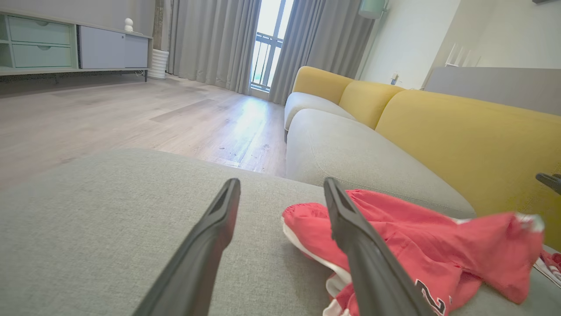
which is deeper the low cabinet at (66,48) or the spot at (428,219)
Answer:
the low cabinet at (66,48)
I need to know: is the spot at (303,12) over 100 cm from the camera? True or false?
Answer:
true
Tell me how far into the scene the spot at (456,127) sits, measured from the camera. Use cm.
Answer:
about 88.4 cm
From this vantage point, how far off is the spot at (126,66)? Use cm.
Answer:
about 206.4 cm
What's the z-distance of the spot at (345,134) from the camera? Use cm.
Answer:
about 97.7 cm
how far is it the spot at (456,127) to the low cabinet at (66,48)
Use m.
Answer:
about 2.438 m
